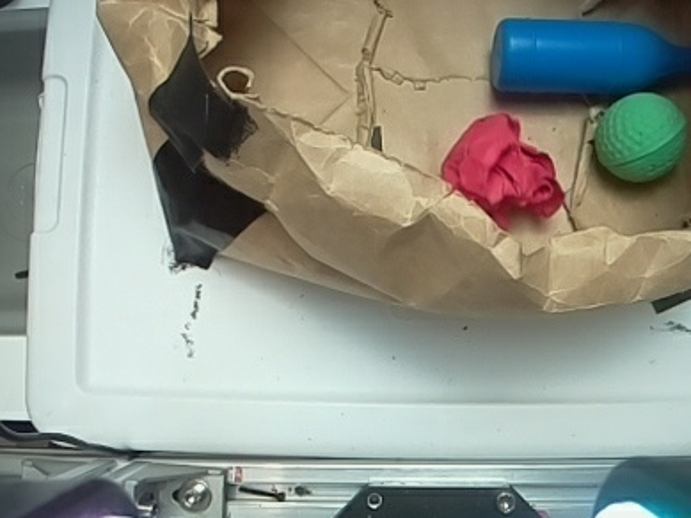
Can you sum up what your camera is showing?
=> The picture shows an open brown paper container on a white surface, holding a few brightly coloured objects.
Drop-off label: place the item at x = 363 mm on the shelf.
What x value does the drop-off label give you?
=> The label gives an x value of 363 mm.
At what distance from the camera does point (x=674, y=439) appear?
=> Its depth is about 0.268 m.
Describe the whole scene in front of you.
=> A crumpled brown paper container with black tape on its side sits on a white tray-like surface. Inside it are a blue bottle-shaped object, a green textured ball and a crumpled red wad. Metal rails and a dark bracket run along the bottom of the view.
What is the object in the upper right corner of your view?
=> It is a blue bottle-shaped object.
